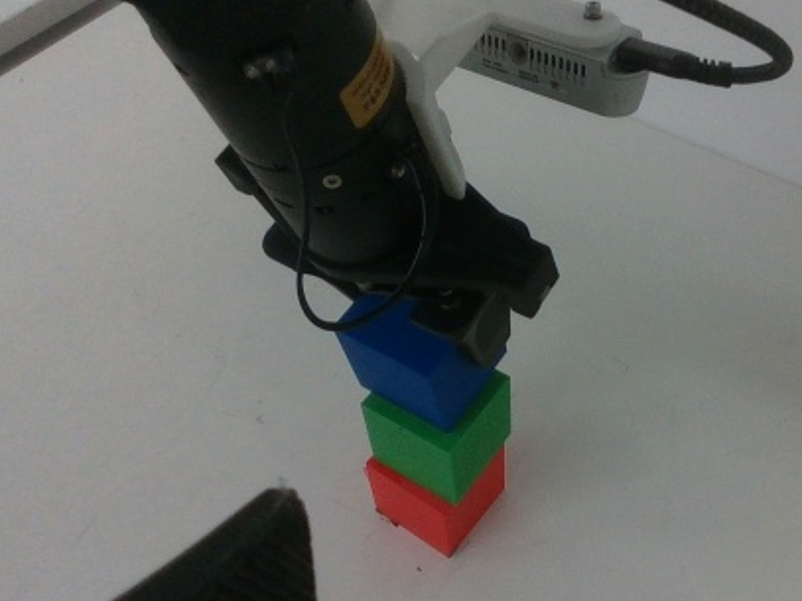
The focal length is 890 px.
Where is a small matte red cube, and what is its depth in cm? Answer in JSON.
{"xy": [442, 521], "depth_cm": 43.4}
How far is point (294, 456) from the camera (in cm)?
49.6
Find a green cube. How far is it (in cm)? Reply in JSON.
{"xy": [438, 458], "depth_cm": 39.7}
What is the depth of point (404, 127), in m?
0.259
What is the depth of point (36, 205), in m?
0.614
